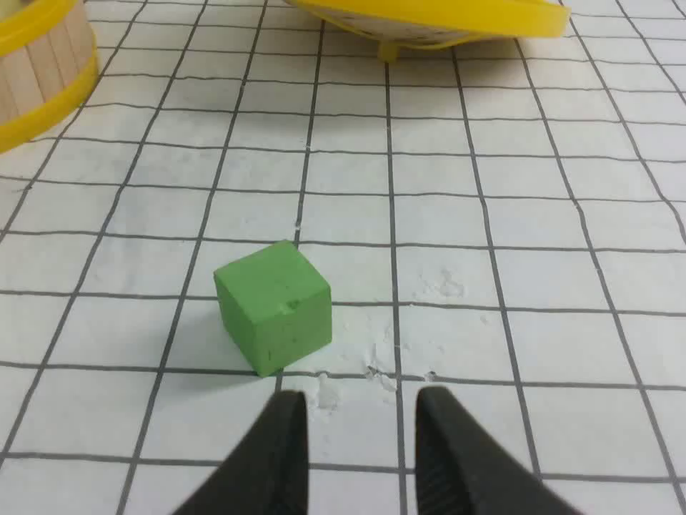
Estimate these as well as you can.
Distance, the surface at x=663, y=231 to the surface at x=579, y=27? 24.3 centimetres
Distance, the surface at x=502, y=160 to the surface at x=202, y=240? 17.8 centimetres
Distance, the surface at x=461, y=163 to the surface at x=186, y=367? 19.9 centimetres
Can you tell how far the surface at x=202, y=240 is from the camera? 32.3 centimetres
